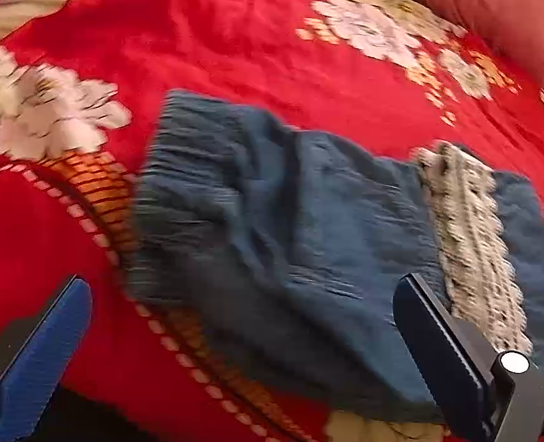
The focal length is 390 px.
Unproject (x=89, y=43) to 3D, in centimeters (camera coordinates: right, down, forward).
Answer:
(-14.3, -13.8, 26.3)

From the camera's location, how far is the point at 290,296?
15.0 cm

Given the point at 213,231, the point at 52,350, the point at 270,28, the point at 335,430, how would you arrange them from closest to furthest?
1. the point at 52,350
2. the point at 213,231
3. the point at 335,430
4. the point at 270,28

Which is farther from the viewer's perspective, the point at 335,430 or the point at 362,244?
the point at 362,244

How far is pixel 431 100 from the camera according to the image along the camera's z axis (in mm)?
403

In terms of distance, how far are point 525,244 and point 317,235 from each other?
21.7 centimetres

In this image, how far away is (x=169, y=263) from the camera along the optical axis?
0.16 m

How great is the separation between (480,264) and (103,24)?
1.121 feet

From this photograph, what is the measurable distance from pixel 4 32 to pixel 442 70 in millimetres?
518

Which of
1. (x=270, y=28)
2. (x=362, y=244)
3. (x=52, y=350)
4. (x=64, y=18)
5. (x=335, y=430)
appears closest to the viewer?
(x=52, y=350)

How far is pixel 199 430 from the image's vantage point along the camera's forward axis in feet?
0.50

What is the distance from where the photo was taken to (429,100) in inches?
15.83

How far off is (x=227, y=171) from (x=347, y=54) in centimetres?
29.1

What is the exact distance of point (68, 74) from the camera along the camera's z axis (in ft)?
0.76

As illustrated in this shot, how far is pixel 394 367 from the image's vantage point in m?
0.17

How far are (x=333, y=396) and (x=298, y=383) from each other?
0.02 meters

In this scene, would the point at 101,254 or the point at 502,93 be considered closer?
the point at 101,254

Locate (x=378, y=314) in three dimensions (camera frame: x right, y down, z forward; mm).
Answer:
(50, 45, 179)

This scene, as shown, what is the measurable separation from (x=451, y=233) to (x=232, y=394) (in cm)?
17.6

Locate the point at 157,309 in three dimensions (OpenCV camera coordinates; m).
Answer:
(-0.050, 0.040, 0.167)

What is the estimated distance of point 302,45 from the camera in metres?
0.37

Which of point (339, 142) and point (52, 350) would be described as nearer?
point (52, 350)

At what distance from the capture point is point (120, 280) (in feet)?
0.54
